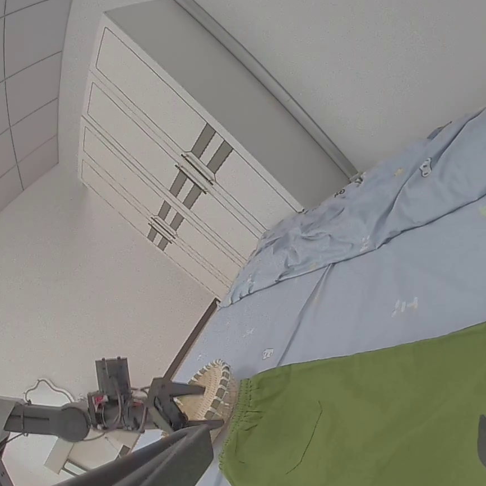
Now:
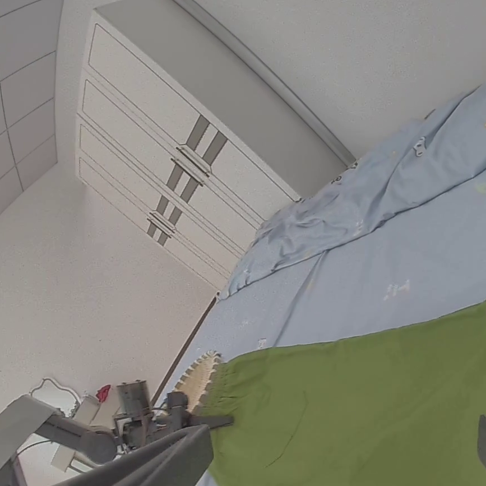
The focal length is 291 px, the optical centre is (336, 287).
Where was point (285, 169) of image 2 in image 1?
[289, 179]
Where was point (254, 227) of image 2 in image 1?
[256, 236]
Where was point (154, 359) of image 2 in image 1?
[151, 361]
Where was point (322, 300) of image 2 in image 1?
[331, 313]
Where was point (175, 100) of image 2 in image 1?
[181, 107]
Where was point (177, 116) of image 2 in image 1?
[183, 123]
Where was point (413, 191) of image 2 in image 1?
[419, 210]
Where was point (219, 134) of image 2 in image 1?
[225, 143]
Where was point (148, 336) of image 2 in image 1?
[144, 340]
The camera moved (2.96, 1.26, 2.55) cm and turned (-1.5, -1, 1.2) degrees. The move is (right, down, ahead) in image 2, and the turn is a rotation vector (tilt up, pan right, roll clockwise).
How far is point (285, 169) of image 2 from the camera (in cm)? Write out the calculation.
Match in image 1: (289, 179)
Lens distortion: too large to triangulate
Estimated depth ≈ 140.3 cm
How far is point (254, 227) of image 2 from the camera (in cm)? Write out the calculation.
Match in image 1: (256, 236)
Lens distortion: small
With the camera's turn undone = (256, 236) rotated by (1.5, 1, -1.2) degrees = (260, 230)
Shift in x = 260 − 254 = 6 px, too small to triangulate
Estimated depth ≈ 174.1 cm
